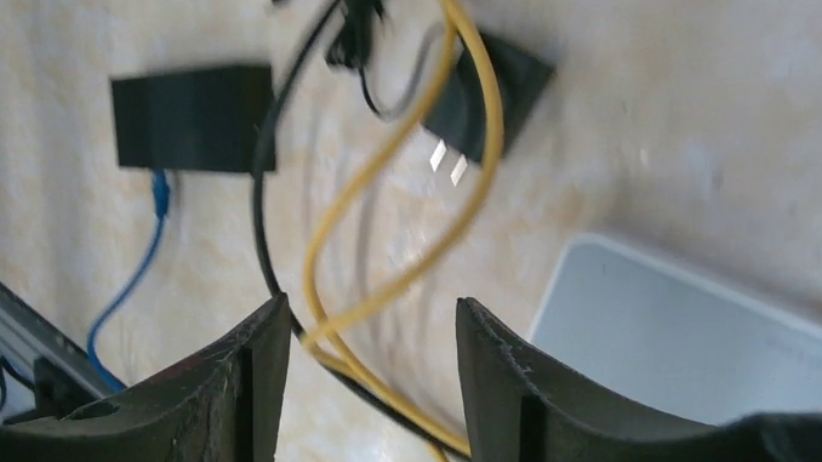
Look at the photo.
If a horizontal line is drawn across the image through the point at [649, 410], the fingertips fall above it.
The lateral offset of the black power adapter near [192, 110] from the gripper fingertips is 4.6 in left.
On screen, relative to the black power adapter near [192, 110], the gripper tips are lower.
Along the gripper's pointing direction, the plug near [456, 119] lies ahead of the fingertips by 4.2 in.
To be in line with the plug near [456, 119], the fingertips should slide 1.4 in right.
